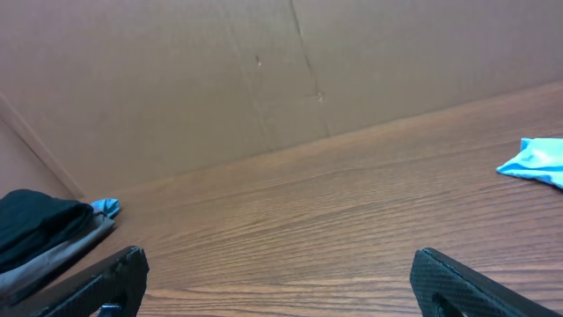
nearer of the spot at pixel (28, 292) and the spot at pixel (467, 212) - the spot at pixel (467, 212)
dist the spot at pixel (415, 147) to the spot at pixel (28, 292) - 72 centimetres
the spot at pixel (415, 147) depth (from camera) - 47 centimetres
sensor-to-spot at pixel (152, 224) distance - 58 centimetres
